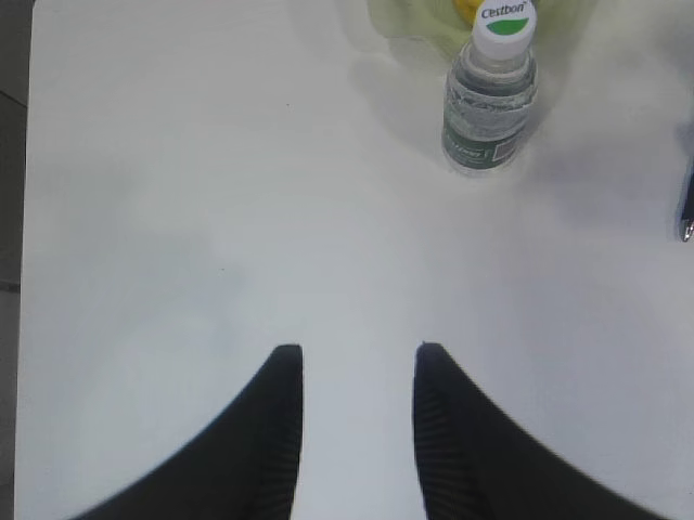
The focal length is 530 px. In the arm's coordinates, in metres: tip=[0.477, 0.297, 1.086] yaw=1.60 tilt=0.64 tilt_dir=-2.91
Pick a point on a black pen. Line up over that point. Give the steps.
Black pen: at (688, 211)
Spot straight below the gripper: (408, 384)
Offset right in the picture ≈ 0.212 m
Offset up in the picture ≈ 0.129 m
Picture right, in the arm's axes = (cos(yaw), sin(yaw)) = (cos(1.60), sin(1.60)) = (-0.029, 1.000)
Picture up, in the arm's axes = (-sin(yaw), cos(yaw)) = (-1.000, -0.029)
Move = offset right * picture right + offset up * picture up = 0.212 * (-0.029, 1.000) + 0.129 * (-1.000, -0.029) = (-0.135, 0.208) m
Target = tip + move = (0.477, 0.297) + (-0.135, 0.208) = (0.342, 0.505) m
Distance to move = sqrt((-0.135)^2 + 0.208^2) = 0.248 m
Lined up before the move (within 0.02 m)? 0.248 >= 0.02, so no
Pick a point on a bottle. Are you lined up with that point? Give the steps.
Bottle: at (492, 76)
Spot straight below the gripper: (408, 384)
Offset right in the picture ≈ 0.057 m
Offset up in the picture ≈ 0.174 m
Picture right, in the arm's axes = (cos(yaw), sin(yaw)) = (cos(1.60), sin(1.60)) = (-0.029, 1.000)
Picture up, in the arm's axes = (-sin(yaw), cos(yaw)) = (-1.000, -0.029)
Move = offset right * picture right + offset up * picture up = 0.057 * (-0.029, 1.000) + 0.174 * (-1.000, -0.029) = (-0.176, 0.052) m
Target = tip + move = (0.477, 0.297) + (-0.176, 0.052) = (0.301, 0.349) m
Distance to move = sqrt((-0.176)^2 + 0.052^2) = 0.184 m
Lined up (within 0.02 m)? 0.184 >= 0.02, so no
